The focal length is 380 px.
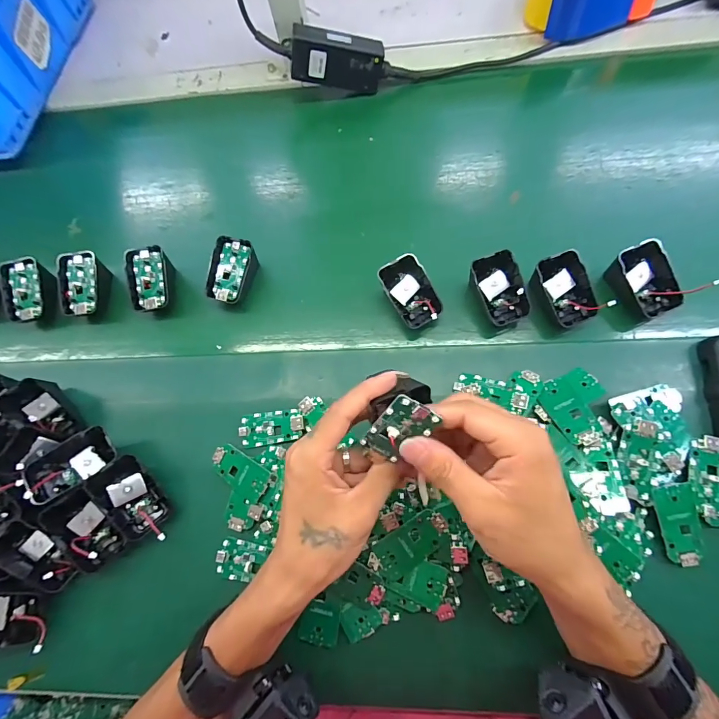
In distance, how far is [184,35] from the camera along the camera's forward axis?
0.607 metres

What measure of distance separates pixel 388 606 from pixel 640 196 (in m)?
0.505

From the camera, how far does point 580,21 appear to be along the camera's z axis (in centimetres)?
49.3

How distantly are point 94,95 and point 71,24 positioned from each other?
0.180 metres

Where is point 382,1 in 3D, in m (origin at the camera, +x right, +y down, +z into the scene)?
(0.035, -0.554, 0.583)

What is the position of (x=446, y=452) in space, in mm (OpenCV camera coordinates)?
(53, 57, 230)

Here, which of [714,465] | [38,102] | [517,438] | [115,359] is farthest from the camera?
[38,102]

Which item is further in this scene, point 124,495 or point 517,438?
point 124,495

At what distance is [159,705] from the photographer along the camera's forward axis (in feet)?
0.833

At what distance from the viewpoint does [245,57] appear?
585 mm

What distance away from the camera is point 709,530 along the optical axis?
306 millimetres

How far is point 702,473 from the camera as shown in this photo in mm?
314

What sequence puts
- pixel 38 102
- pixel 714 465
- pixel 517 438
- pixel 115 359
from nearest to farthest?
pixel 517 438
pixel 714 465
pixel 115 359
pixel 38 102

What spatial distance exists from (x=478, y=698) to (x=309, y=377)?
30.4 cm

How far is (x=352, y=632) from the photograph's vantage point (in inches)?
12.08

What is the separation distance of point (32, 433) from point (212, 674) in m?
0.257

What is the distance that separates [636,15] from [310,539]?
723 millimetres

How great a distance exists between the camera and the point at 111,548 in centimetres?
34.4

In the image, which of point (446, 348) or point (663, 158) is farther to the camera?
point (663, 158)

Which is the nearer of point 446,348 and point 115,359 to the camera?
point 446,348

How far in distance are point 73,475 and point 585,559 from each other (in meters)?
0.405

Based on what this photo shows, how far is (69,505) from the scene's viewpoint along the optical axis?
1.077 feet

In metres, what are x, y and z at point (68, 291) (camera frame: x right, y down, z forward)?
(-0.325, -0.076, 0.420)
